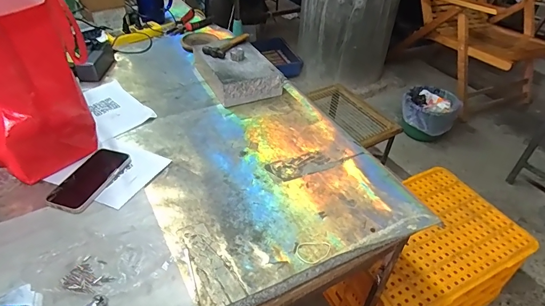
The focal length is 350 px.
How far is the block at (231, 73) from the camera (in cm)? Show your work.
Opposite edges: (199, 74), (283, 75)
True size across the view ≈ 21.5 cm
Size in pixels = √((283 - 199)² + (75 - 74)²) = 84 px
Distance = focal length · true size / size in pixels = 350 · 21.5 / 84 = 89.6 cm
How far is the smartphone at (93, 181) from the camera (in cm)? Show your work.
Opposite edges: (58, 209), (120, 152)
True size across the view ≈ 15.1 cm
Size in pixels = √((120 - 58)² + (209 - 152)²) = 84 px
Distance = focal length · true size / size in pixels = 350 · 15.1 / 84 = 62.9 cm
